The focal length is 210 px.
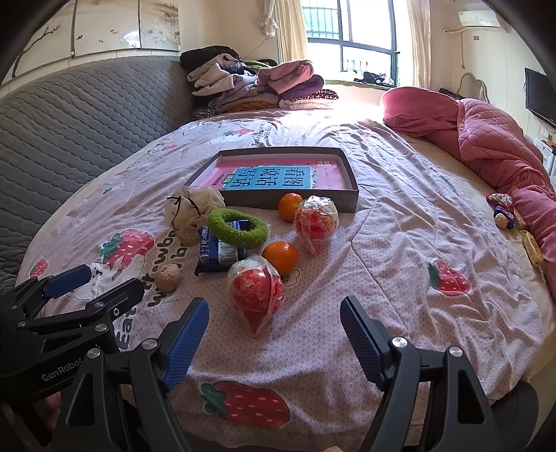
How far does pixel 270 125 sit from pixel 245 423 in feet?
2.799

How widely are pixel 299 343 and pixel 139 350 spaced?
13.4cm

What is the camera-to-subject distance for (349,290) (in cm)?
20.3

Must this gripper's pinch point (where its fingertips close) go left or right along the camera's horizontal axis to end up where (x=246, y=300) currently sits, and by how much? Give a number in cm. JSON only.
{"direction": "left", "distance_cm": 2.4}

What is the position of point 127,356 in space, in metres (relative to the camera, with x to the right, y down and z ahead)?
(-0.059, 0.045, 0.061)

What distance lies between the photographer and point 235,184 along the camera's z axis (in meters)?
0.394

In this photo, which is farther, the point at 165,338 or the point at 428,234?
the point at 428,234

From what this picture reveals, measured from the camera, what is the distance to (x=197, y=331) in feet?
0.314

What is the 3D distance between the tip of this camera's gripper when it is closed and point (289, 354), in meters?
0.063

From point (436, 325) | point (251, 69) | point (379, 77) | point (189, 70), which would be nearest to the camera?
point (436, 325)

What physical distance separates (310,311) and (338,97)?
4.703ft

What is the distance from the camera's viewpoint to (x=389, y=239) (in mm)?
251

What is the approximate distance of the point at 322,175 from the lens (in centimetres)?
40.2

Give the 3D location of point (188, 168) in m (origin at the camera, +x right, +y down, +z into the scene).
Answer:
(-0.214, -0.184, 0.468)

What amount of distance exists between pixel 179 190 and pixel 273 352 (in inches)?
10.36

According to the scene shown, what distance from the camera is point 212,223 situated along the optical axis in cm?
21.9

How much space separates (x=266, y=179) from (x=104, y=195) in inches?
16.72

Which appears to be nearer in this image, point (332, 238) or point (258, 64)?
point (332, 238)

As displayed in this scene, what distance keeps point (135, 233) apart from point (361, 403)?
0.376 meters

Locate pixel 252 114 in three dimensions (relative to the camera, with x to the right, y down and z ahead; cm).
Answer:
(-11.5, -63.1, 90.7)

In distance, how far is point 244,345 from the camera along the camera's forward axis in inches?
6.60

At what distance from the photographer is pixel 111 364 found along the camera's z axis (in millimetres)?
55

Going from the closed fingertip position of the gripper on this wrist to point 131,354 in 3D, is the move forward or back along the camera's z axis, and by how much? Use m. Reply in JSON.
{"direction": "back", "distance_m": 0.069}

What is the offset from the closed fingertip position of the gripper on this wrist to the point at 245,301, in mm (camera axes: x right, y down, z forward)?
(-25, 9, 32)

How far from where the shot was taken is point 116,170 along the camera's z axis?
59.0cm

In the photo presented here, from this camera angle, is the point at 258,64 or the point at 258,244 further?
the point at 258,64

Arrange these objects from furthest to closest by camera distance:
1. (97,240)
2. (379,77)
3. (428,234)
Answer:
1. (379,77)
2. (97,240)
3. (428,234)
